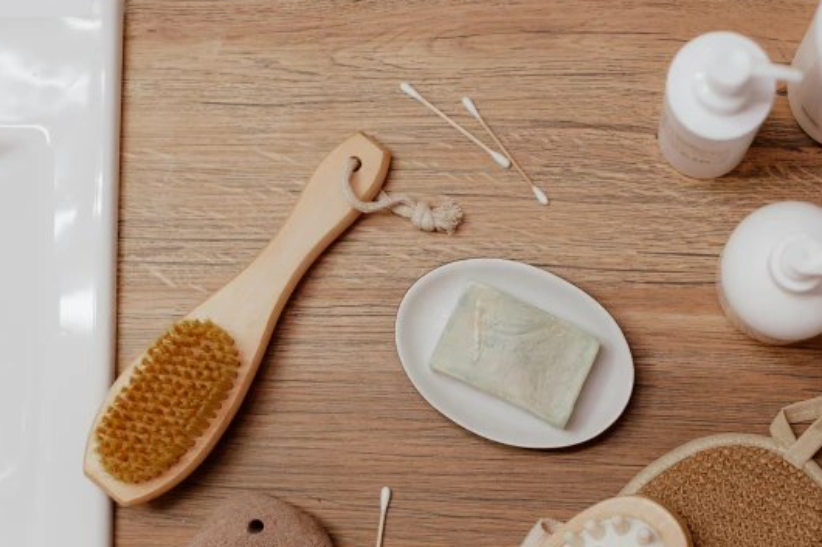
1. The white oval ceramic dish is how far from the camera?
0.622 m
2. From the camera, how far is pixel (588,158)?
0.622 m
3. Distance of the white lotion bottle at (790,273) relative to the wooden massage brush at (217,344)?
0.288 m
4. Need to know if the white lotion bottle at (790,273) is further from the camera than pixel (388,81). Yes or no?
No
